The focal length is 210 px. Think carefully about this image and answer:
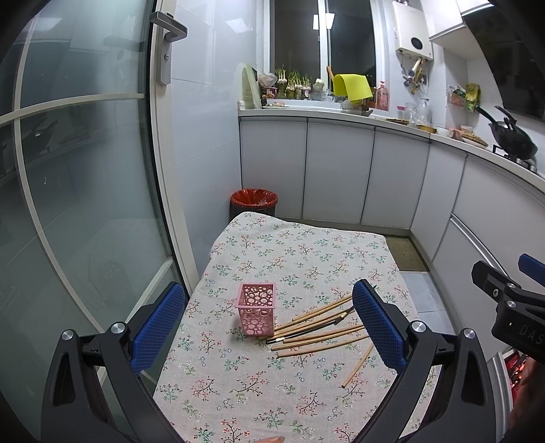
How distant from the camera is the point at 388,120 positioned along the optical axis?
110.9 cm

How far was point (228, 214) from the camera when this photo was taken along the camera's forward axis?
3.772 feet

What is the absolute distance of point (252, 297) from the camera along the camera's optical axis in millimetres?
451

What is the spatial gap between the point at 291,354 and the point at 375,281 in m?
0.34

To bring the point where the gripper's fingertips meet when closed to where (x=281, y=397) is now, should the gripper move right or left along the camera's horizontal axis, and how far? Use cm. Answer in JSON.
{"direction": "right", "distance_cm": 2.4}

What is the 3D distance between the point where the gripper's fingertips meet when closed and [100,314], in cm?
30.9

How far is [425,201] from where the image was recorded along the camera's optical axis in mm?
1058

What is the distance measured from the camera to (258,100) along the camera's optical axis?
4.050 feet

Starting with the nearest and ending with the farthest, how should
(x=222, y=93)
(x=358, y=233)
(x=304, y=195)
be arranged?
(x=358, y=233), (x=222, y=93), (x=304, y=195)

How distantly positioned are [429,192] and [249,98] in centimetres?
126.1

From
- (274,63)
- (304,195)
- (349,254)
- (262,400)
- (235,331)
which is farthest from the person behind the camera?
(274,63)

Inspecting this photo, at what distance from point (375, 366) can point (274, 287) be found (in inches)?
11.48

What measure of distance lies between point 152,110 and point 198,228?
0.58 meters

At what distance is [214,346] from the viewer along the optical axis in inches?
15.49

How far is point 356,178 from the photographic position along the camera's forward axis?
117.2cm

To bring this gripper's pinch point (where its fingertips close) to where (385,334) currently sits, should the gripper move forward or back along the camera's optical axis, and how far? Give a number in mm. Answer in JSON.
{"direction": "back", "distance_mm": 57}

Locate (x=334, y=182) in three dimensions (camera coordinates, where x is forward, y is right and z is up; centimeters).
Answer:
(121.4, 39.8, 26.2)

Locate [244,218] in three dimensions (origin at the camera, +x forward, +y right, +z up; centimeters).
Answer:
(80.9, -9.5, 2.5)

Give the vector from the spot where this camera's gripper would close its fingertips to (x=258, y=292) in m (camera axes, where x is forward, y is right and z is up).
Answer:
(0.319, -0.022, -0.113)

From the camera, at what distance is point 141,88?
0.27 meters

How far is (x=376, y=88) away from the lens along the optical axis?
4.325ft

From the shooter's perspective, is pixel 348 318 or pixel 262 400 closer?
pixel 262 400

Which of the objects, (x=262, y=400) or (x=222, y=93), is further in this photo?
(x=222, y=93)

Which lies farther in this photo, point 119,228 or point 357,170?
point 357,170

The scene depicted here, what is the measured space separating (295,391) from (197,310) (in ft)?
0.99

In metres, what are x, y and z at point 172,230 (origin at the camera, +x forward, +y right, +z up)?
(0.439, -0.216, -0.012)

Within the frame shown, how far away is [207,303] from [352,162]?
1071 mm
